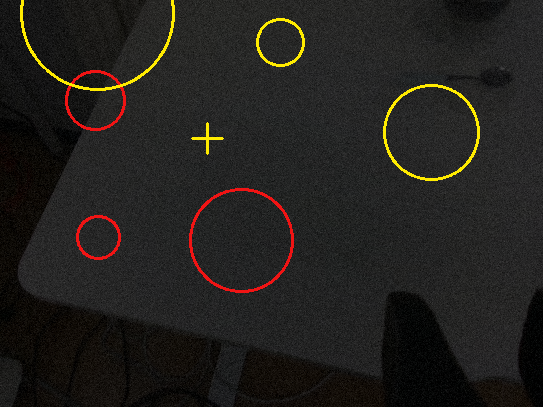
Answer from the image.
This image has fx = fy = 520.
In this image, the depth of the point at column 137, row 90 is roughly 0.59 m.
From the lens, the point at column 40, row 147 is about 1.61 m away.
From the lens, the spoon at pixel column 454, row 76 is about 0.58 m away.
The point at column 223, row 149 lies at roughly 0.55 m from the camera.
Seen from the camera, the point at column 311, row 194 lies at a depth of 0.53 m.
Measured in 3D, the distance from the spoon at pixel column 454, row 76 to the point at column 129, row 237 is 0.39 m.
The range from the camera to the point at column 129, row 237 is 0.51 m.
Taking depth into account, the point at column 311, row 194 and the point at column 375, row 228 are 0.07 m apart.
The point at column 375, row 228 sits 0.51 m from the camera.
